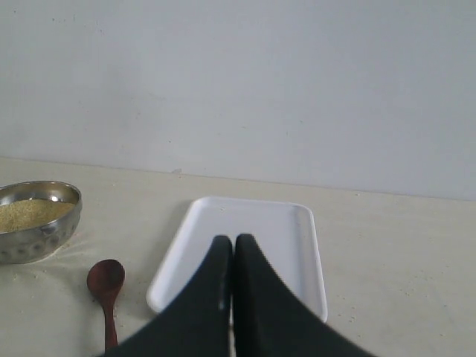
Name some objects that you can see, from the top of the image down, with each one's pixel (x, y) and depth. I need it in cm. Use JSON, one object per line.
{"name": "white plastic tray", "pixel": [285, 233], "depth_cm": 54.0}
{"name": "silver metal bowl", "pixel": [33, 244], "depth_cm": 43.5}
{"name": "brown wooden spoon", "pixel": [105, 279], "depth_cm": 42.5}

